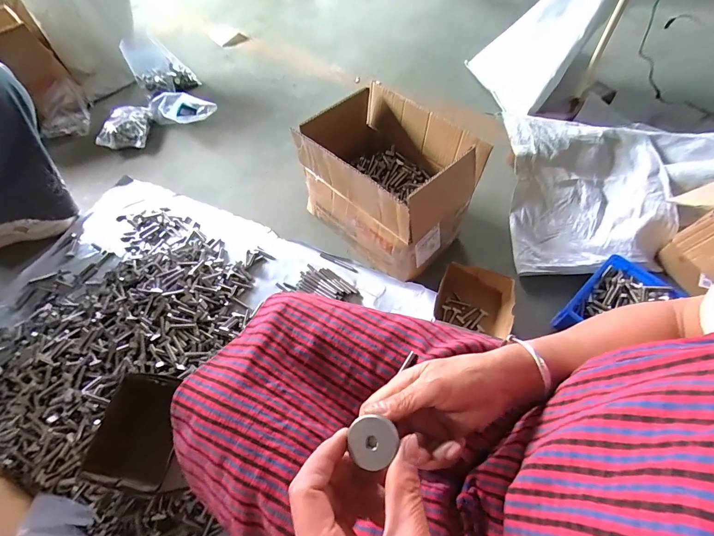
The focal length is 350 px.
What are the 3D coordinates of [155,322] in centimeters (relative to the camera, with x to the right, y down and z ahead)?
(-40.7, 11.1, 70.4)

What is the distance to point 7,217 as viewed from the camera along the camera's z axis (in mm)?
825

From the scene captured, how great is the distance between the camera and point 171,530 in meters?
0.565

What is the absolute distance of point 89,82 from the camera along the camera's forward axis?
130.5 centimetres

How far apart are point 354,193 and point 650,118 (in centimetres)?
114.6

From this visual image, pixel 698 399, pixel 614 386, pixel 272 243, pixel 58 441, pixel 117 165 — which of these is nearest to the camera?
pixel 698 399

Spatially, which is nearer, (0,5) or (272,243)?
(272,243)

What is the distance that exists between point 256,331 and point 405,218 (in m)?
0.350

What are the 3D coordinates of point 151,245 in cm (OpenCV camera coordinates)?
(-53.5, -5.8, 90.8)

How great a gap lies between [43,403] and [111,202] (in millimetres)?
572

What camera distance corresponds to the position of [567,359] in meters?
0.306

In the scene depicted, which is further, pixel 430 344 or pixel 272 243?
pixel 272 243

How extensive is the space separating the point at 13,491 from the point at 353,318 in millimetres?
708

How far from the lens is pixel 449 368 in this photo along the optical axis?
11.11 inches

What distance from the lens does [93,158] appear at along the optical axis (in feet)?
3.483

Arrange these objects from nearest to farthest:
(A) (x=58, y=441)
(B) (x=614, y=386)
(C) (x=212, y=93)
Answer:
1. (B) (x=614, y=386)
2. (A) (x=58, y=441)
3. (C) (x=212, y=93)

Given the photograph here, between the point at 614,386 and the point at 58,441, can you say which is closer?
the point at 614,386

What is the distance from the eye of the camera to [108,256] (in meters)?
0.902

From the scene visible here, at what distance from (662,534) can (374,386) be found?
0.808 feet

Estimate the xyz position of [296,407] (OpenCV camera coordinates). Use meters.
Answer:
(-0.058, 0.134, 0.334)

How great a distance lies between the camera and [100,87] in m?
1.317

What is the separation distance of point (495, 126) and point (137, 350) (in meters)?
1.204

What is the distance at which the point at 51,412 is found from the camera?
0.625 metres
